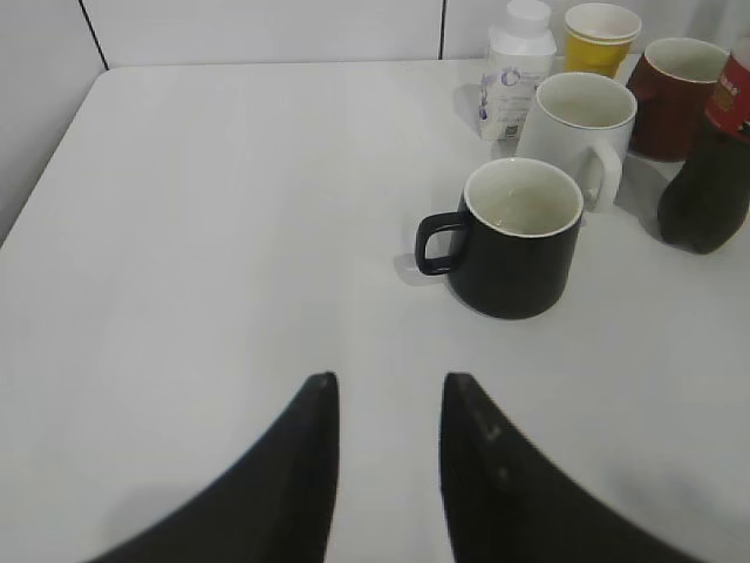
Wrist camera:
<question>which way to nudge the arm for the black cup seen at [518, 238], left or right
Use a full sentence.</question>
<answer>In this image, the black cup seen at [518, 238] sits on the gripper's right.</answer>
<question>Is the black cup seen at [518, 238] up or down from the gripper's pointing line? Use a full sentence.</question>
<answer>To aim directly at the black cup seen at [518, 238], the end effector must shift, in its own frame, down.</answer>
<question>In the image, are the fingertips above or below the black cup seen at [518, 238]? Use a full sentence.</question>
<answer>In the image, the fingertips are below the black cup seen at [518, 238].</answer>
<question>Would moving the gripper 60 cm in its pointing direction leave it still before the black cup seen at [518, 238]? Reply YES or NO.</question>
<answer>NO</answer>
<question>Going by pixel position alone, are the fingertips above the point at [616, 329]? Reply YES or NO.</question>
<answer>NO.</answer>
